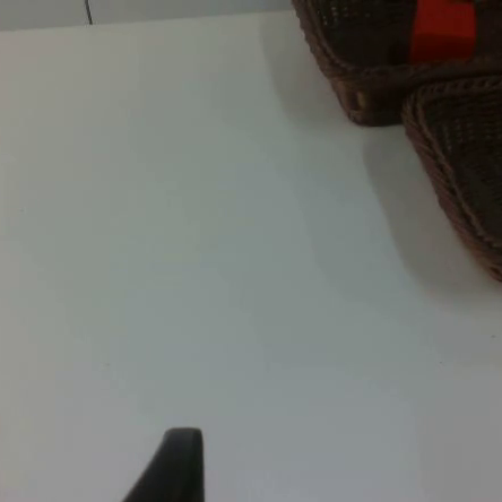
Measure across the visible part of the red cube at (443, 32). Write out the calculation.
Real span ≈ 5.1 cm
Edges: (413, 32), (475, 32)
Span in the image = 475 - 413 = 62 px
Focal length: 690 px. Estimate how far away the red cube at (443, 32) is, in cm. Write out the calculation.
Depth = focal length · real span / span in the image = 690 · 5.1 / 62 = 56.8 cm
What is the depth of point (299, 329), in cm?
48.1
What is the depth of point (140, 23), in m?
0.743
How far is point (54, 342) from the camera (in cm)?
48.1
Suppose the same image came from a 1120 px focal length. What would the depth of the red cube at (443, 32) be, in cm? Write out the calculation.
Depth = focal length · real span / span in the image = 1120 · 5.1 / 62 = 92.1 cm
